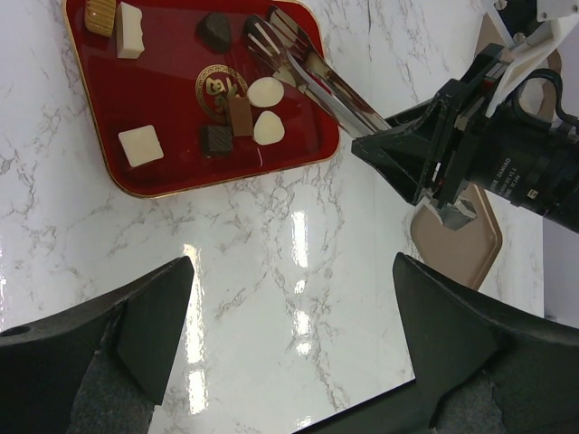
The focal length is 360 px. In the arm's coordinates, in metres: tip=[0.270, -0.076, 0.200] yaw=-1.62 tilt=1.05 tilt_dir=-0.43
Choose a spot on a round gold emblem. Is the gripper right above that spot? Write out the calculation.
Round gold emblem: at (213, 83)
Spot straight below the gripper: (172, 251)
Error right in the image ≈ 0.033 m
Error up in the image ≈ 0.156 m
Image right, in the arm's axes = (cos(yaw), sin(yaw)) = (cos(-1.62), sin(-1.62)) = (-0.049, -0.999)
Image up, in the arm's axes = (-sin(yaw), cos(yaw)) = (0.999, -0.049)
Move = error right × image right + error up × image up = 0.033 × (-0.049, -0.999) + 0.156 × (0.999, -0.049) = (0.154, -0.041) m
Goal = tip + move = (0.270, -0.076) + (0.154, -0.041) = (0.424, -0.117) m
Distance to move = √(0.154² + (-0.041)²) = 0.159 m
Lined up (within 0.02 m)? 0.159 ≥ 0.02, so no
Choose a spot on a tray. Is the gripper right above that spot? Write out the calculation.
Tray: at (308, 136)
Spot straight below the gripper: (172, 251)
Error right in the image ≈ 0.144 m
Error up in the image ≈ 0.124 m
Image right, in the arm's axes = (cos(yaw), sin(yaw)) = (cos(-1.62), sin(-1.62)) = (-0.049, -0.999)
Image up, in the arm's axes = (-sin(yaw), cos(yaw)) = (0.999, -0.049)
Move = error right × image right + error up × image up = 0.144 × (-0.049, -0.999) + 0.124 × (0.999, -0.049) = (0.117, -0.150) m
Goal = tip + move = (0.270, -0.076) + (0.117, -0.150) = (0.387, -0.226) m
Distance to move = √(0.117² + (-0.150)²) = 0.190 m
Lined up (within 0.02 m)? 0.190 ≥ 0.02, so no
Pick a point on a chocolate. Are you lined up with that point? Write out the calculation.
Chocolate: at (239, 116)
Spot straight below the gripper: (172, 251)
Error right in the image ≈ 0.053 m
Error up in the image ≈ 0.124 m
Image right, in the arm's axes = (cos(yaw), sin(yaw)) = (cos(-1.62), sin(-1.62)) = (-0.049, -0.999)
Image up, in the arm's axes = (-sin(yaw), cos(yaw)) = (0.999, -0.049)
Move = error right × image right + error up × image up = 0.053 × (-0.049, -0.999) + 0.124 × (0.999, -0.049) = (0.121, -0.059) m
Goal = tip + move = (0.270, -0.076) + (0.121, -0.059) = (0.391, -0.135) m
Distance to move = √(0.121² + (-0.059)²) = 0.135 m
Lined up (within 0.02 m)? 0.135 ≥ 0.02, so no
